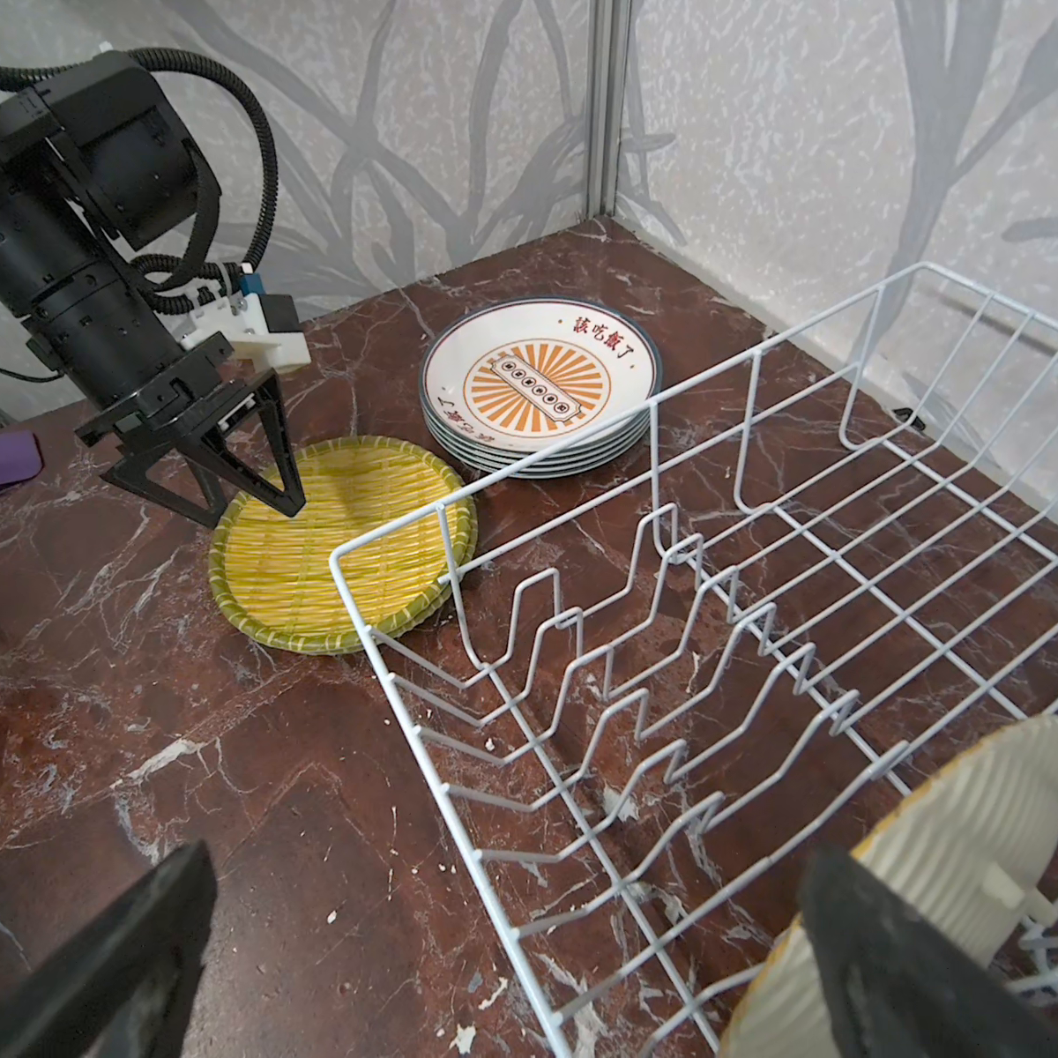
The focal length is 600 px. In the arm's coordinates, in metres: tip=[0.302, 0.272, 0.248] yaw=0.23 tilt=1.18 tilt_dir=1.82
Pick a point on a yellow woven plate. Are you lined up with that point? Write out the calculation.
Yellow woven plate: pixel (371, 479)
Going straight down, the gripper lands at: (533, 1014)
Gap right in the image ≈ -0.115 m
Gap up in the image ≈ 0.303 m
Image right, in the arm's axes = (cos(yaw), sin(yaw)) = (cos(0.23), sin(0.23)) = (0.974, 0.228)
Image up, in the arm's axes = (-sin(yaw), cos(yaw)) = (-0.228, 0.974)
Move = gap right × image right + gap up × image up = -0.115 × (0.974, 0.228) + 0.303 × (-0.228, 0.974) = (-0.181, 0.269) m
New position = tip + move = (0.302, 0.272) + (-0.181, 0.269) = (0.121, 0.541) m
Distance to move = √((-0.181)² + 0.269²) = 0.324 m
Lined up (within 0.02 m)? 0.324 ≥ 0.02, so no
